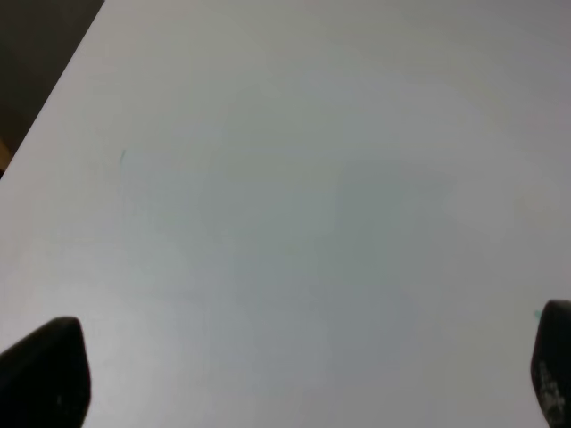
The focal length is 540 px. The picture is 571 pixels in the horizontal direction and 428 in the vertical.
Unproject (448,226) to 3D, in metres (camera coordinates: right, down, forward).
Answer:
(0.125, 0.008, 0.429)

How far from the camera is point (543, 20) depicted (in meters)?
0.61

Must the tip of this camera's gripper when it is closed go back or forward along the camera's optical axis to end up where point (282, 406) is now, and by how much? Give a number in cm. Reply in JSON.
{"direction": "forward", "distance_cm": 21.7}

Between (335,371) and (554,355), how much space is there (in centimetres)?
26.9

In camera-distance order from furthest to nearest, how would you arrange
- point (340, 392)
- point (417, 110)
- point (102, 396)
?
point (417, 110), point (340, 392), point (102, 396)

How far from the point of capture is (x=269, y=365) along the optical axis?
1.168ft

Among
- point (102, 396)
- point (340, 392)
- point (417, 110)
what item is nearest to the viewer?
point (102, 396)

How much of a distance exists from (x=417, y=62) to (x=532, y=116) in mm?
120

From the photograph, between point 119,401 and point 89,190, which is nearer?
point 119,401

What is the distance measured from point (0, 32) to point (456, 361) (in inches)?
47.32

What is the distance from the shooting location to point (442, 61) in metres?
0.55

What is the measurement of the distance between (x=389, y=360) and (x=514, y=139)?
0.814ft

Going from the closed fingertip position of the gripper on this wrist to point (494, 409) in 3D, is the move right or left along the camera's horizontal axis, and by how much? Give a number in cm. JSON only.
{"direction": "right", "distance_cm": 3.9}

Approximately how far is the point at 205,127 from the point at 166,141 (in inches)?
1.44

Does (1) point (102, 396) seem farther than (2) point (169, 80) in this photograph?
No

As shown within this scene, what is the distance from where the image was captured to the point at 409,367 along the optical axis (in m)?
0.36

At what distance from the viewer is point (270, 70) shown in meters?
0.52

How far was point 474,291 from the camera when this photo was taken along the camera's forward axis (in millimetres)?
398

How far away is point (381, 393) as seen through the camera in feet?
1.15

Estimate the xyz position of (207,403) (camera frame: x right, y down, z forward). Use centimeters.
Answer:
(-5.1, 11.6, 33.8)

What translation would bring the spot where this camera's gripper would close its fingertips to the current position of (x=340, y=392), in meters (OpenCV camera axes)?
(0.029, 0.083, 0.225)

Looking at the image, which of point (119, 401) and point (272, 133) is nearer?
point (119, 401)

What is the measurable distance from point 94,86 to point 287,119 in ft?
0.58

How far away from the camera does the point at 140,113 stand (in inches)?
18.76

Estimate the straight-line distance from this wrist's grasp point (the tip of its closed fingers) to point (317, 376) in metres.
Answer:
0.24

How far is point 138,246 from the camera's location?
1.309 ft

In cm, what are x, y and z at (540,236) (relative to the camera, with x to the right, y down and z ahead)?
(19.8, 1.6, 43.2)
